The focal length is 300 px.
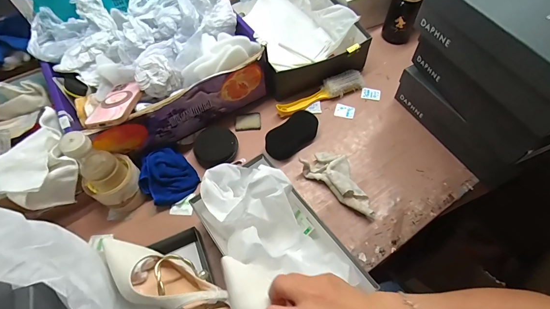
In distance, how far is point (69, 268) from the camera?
44.0cm

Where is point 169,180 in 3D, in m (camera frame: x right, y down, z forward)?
(-0.205, 0.050, 0.592)

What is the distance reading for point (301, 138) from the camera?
65.6cm

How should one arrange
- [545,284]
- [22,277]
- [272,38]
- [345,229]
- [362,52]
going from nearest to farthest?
1. [22,277]
2. [345,229]
3. [362,52]
4. [272,38]
5. [545,284]

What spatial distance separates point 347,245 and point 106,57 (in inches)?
23.76

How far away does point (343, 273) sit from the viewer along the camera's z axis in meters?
0.447

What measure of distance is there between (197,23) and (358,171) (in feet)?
1.468

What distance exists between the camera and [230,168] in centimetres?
52.6

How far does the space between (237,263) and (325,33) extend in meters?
0.615

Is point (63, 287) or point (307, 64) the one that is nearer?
point (63, 287)

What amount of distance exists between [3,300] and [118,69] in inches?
17.15

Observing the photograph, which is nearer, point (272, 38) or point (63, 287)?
point (63, 287)

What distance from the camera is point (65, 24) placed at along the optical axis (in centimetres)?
63.2

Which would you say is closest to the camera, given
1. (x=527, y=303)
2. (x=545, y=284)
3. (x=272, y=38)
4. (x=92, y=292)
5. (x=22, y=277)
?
(x=527, y=303)

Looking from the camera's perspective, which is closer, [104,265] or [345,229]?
[104,265]

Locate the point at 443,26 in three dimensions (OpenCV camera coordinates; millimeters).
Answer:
(289, -218, 495)

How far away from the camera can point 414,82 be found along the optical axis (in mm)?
634

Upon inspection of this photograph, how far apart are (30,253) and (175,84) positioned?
0.355 m

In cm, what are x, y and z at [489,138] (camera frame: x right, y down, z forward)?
(38.1, -2.8, 51.3)

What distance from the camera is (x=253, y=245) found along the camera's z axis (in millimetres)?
450

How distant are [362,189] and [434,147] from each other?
20.3cm

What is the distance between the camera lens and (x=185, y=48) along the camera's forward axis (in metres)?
0.589

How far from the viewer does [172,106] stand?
58.6 centimetres
